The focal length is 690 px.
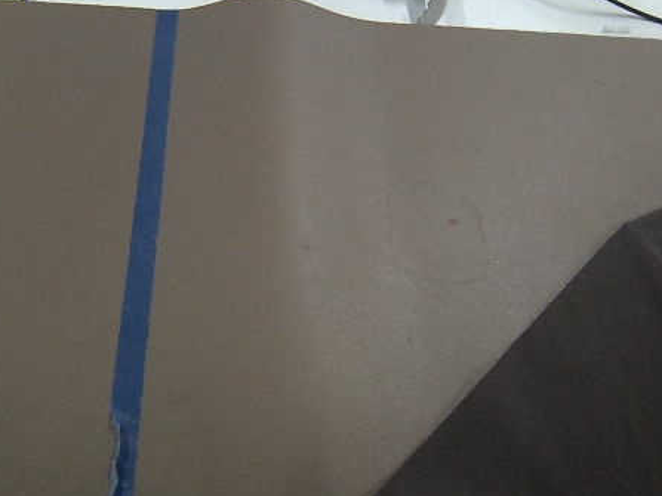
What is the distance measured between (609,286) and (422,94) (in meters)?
0.116

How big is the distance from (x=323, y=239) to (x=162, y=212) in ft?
0.208

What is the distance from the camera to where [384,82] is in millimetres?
319

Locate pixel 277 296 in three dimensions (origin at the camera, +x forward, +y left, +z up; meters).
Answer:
(0.250, 0.019, -0.018)

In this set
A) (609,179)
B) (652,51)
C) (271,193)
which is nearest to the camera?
(271,193)

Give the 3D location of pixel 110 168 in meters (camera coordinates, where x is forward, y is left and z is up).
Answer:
(0.272, 0.089, 0.032)

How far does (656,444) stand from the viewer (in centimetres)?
24.1

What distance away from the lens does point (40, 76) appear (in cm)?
29.3

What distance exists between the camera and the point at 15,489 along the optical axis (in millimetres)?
200

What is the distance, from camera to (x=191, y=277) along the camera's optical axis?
24.9cm

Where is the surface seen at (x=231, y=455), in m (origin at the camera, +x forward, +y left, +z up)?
(0.216, 0.032, -0.066)

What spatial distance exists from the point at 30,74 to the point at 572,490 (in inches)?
10.54

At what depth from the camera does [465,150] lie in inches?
11.96

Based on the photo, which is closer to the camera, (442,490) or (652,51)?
(442,490)

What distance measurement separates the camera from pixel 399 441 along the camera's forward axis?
0.746 feet

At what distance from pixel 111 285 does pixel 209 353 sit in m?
0.045

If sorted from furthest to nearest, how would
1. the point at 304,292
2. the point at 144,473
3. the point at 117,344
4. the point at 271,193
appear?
the point at 271,193, the point at 304,292, the point at 117,344, the point at 144,473

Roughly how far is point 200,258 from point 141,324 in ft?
0.113

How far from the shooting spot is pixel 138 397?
0.222 metres

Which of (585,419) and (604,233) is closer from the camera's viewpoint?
(585,419)

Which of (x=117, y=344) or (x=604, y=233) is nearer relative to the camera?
(x=117, y=344)

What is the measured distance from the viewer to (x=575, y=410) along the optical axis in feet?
0.798

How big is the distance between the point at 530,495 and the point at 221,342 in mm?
113
